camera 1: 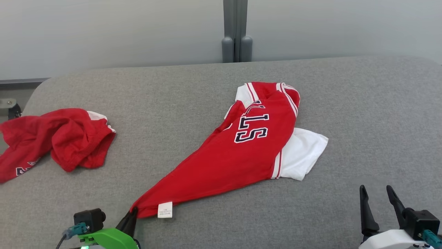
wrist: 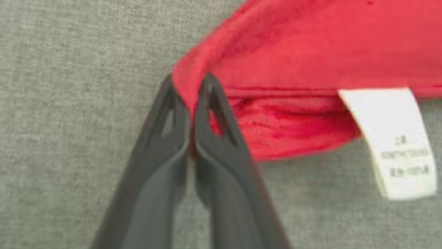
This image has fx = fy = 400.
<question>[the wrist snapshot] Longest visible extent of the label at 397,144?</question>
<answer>0.032 m</answer>
